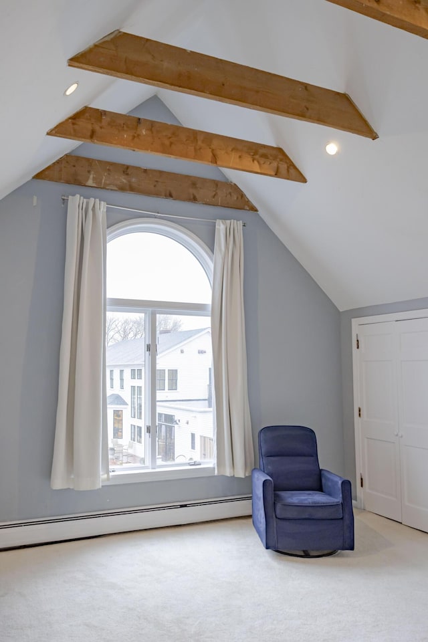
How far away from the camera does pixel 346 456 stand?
5.20 meters

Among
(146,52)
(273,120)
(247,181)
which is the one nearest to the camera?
(146,52)

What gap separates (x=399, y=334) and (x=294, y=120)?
212cm

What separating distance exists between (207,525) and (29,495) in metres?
1.53

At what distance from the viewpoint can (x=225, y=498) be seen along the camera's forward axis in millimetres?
4629

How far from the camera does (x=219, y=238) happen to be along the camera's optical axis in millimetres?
4758

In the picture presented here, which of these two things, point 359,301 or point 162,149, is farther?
point 359,301

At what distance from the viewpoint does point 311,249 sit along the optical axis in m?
4.89

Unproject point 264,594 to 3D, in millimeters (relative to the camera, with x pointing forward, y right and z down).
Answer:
(3045, 308, 1672)

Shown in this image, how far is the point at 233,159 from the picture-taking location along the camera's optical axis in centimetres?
401

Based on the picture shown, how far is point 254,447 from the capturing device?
4.73 meters

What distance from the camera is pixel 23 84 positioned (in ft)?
7.62

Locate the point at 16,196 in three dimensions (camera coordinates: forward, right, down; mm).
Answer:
(4016, -1591, -1004)

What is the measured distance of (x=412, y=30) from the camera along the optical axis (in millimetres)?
2287

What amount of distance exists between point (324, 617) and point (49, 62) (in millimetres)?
3204

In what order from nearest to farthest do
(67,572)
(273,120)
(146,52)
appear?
(146,52) → (67,572) → (273,120)

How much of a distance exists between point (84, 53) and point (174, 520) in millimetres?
3623

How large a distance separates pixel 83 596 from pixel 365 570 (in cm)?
186

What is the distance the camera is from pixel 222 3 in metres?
3.40

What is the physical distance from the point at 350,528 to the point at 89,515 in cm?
205

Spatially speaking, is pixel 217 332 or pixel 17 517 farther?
pixel 217 332

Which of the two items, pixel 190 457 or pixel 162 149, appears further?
pixel 190 457

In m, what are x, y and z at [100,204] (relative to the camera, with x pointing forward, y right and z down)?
(4.23, -0.96, -0.99)
